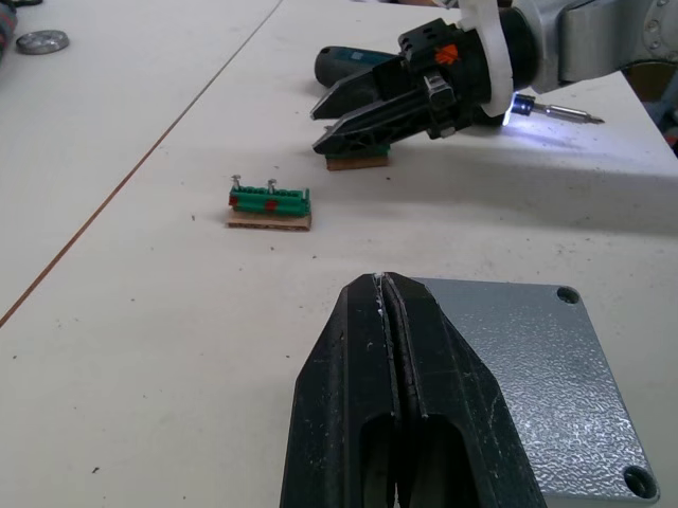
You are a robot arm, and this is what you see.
Q: camera distance: the spot at pixel 642,474 less than the spot at pixel 113,245? Yes or no?
A: Yes
Q: The spot at pixel 206,309 or the spot at pixel 351,220, which one's closer? Tell me briefly.
A: Should be the spot at pixel 206,309.
Q: How far back from the lens is the spot at pixel 54,358? Tell me briefly.
A: I'd say 18.7 cm.
Q: Identify whichever of the spot at pixel 480,391 and the spot at pixel 382,252 lies farther from the camera. Tell me briefly.
A: The spot at pixel 382,252 is farther.
Q: What distance separates the spot at pixel 351,220 from the spot at pixel 54,358? Tell me briefly.
A: They're about 16.5 cm apart.
Q: What's the 3D distance the spot at pixel 642,474 to the spot at pixel 382,252? Tell me briefly.
A: I get 14.9 cm.
